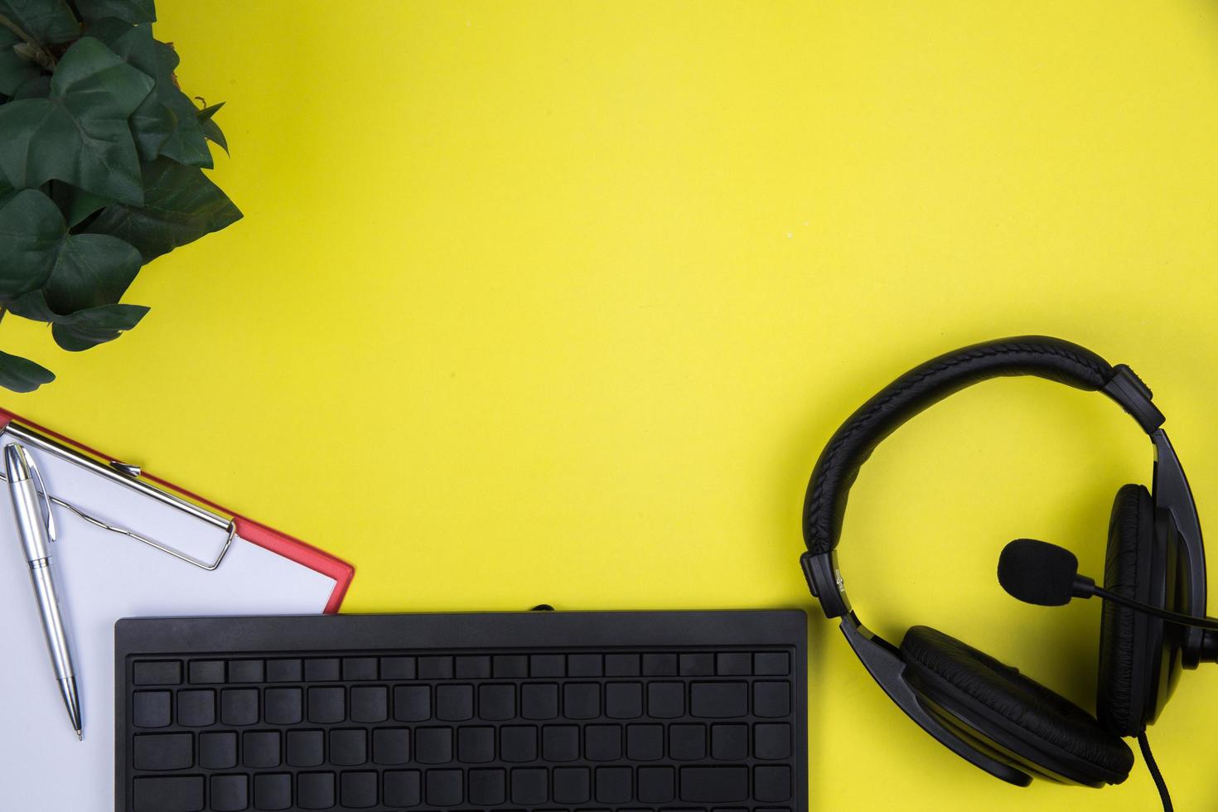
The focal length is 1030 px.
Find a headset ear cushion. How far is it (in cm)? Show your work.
Location: (1122, 619)
Edges: (1114, 733), (1132, 485)
Size in the image = √((1132 - 1114)² + (733 - 485)²) = 249 px
Real size ≈ 10.5 cm
Depth = focal length · real size / size in the image = 1030 · 10.5 / 249 = 43.4 cm
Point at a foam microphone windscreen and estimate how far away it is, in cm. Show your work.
Location: (1038, 572)
Edges: (998, 559), (1073, 584)
Size in the image = √((1073 - 998)² + (584 - 559)²) = 79 px
Real size ≈ 2.8 cm
Depth = focal length · real size / size in the image = 1030 · 2.8 / 79 = 36.5 cm
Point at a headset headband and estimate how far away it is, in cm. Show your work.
Location: (910, 406)
Edges: (826, 614), (1137, 376)
Size in the image = √((1137 - 826)² + (614 - 376)²) = 392 px
Real size ≈ 16.4 cm
Depth = focal length · real size / size in the image = 1030 · 16.4 / 392 = 43.1 cm
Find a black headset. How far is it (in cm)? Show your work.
Location: (979, 679)
Edges: (935, 358), (1111, 782)
Size in the image = √((1111 - 935)² + (782 - 358)²) = 459 px
Real size ≈ 19.2 cm
Depth = focal length · real size / size in the image = 1030 · 19.2 / 459 = 43.1 cm
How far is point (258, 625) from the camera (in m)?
0.468
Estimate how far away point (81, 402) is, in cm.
48.7
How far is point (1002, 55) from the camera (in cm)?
47.8
